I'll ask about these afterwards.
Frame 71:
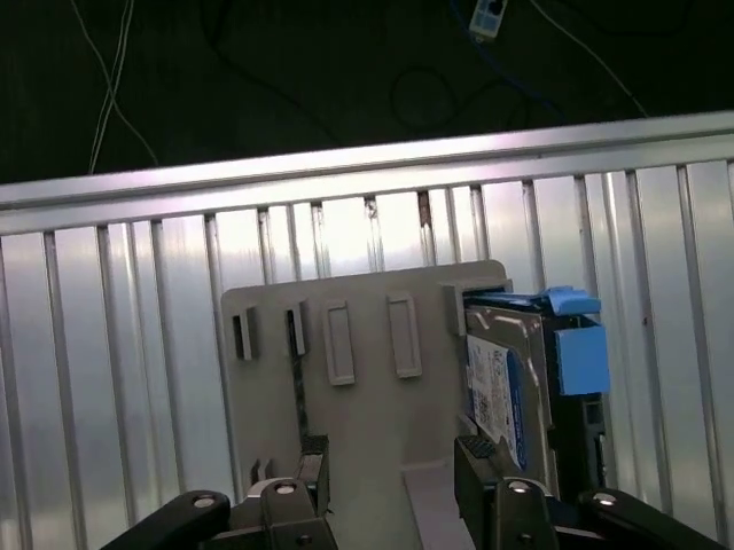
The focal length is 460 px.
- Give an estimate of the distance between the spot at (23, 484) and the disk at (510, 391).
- Close to 35.3 cm.
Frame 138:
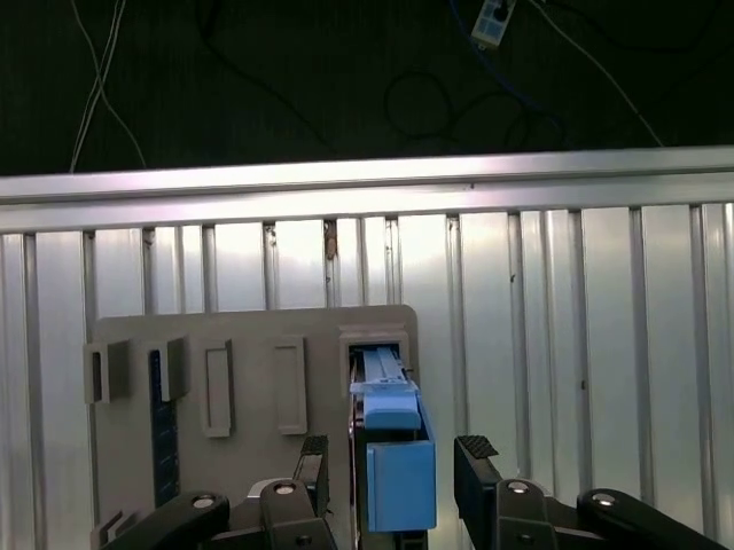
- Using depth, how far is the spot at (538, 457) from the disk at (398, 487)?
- About 19.7 cm, straight-line.
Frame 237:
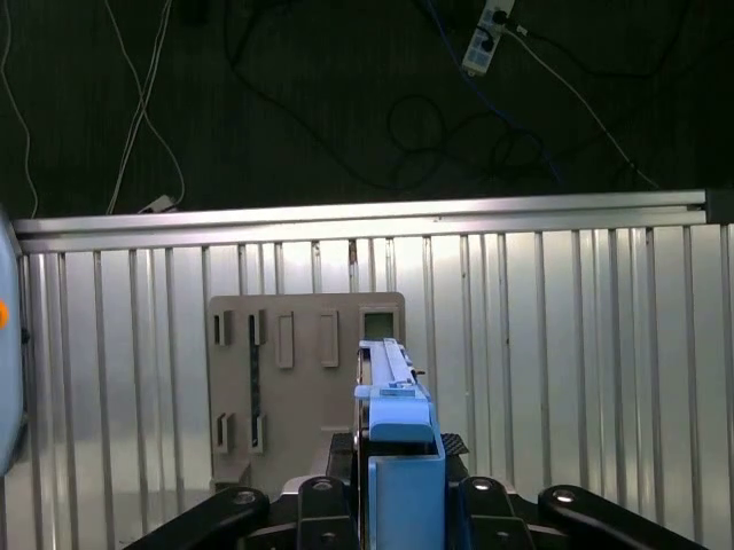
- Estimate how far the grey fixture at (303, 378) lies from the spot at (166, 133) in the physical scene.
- My estimate is 113.6 cm.
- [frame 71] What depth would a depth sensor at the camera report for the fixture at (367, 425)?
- I'd say 32.8 cm.
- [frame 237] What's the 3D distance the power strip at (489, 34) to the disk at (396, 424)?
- Estimated: 143.7 cm.
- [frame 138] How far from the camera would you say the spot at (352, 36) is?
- I'd say 113.0 cm.
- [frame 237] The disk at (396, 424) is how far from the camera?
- Roughly 12.5 cm.
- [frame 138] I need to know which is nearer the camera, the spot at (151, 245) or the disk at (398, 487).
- That's the disk at (398, 487).
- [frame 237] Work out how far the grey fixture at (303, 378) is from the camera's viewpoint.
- 48.0 cm from the camera.
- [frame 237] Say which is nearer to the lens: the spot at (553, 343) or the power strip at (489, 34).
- Looks like the spot at (553, 343).
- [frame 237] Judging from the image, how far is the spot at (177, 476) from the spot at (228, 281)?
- Straight line: 22.1 cm.
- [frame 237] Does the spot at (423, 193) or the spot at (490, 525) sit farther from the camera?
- Probably the spot at (423, 193).
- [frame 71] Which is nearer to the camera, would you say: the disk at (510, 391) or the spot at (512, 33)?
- Going with the disk at (510, 391).
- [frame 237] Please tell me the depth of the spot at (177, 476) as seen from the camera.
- 49.3 cm, roughly.
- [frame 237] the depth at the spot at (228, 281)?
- Depth: 49.1 cm.
